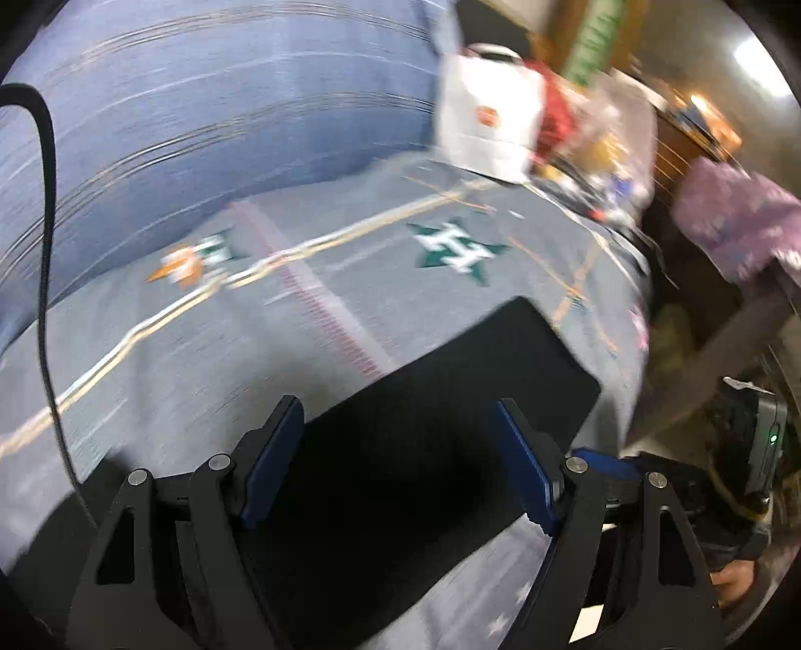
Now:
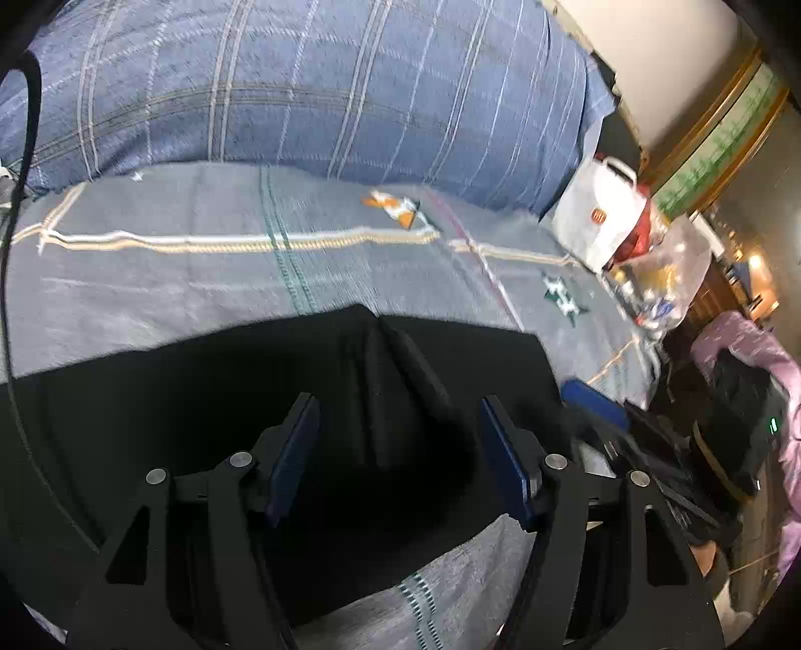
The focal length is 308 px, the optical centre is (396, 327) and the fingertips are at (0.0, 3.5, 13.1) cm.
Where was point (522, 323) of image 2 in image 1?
[373, 337]
